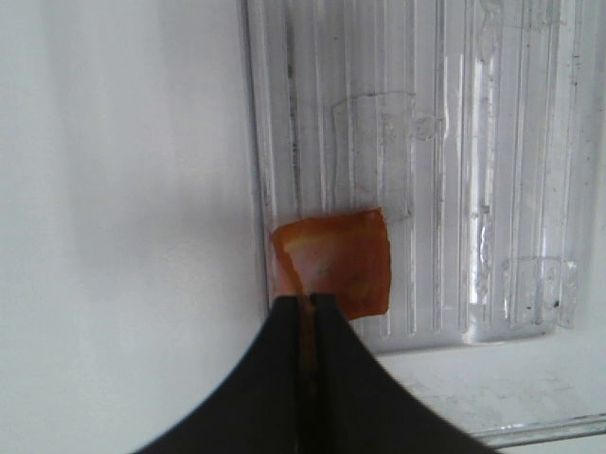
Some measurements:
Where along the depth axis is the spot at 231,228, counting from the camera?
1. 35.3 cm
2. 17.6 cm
2. 17.6 cm
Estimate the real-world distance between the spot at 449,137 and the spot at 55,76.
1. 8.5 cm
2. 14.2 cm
2. 14.2 cm
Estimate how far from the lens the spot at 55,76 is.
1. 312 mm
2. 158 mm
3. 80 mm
2. 158 mm
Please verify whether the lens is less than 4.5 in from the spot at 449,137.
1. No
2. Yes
1. No
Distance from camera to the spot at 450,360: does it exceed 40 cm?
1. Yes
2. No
2. No
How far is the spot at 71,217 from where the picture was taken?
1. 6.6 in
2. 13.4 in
1. 6.6 in
